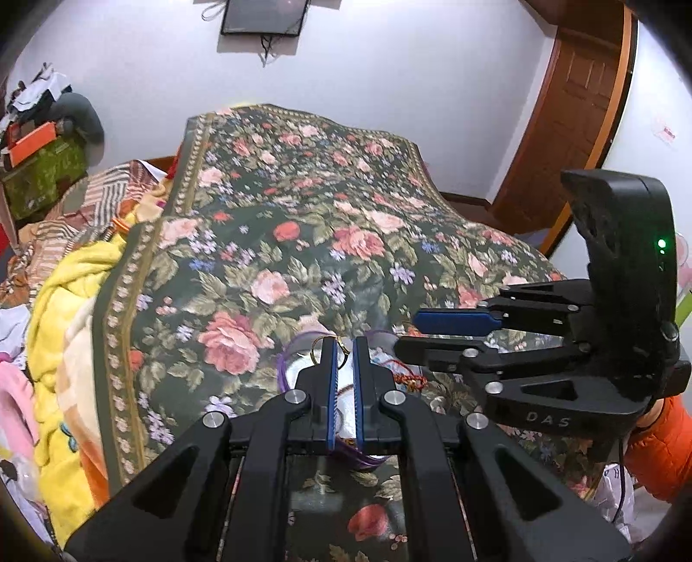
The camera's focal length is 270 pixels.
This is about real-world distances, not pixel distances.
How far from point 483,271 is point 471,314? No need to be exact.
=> Somewhere around 8 inches.
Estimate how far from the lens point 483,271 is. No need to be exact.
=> Approximately 13 inches.
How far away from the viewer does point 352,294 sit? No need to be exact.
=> 10 inches from the camera.
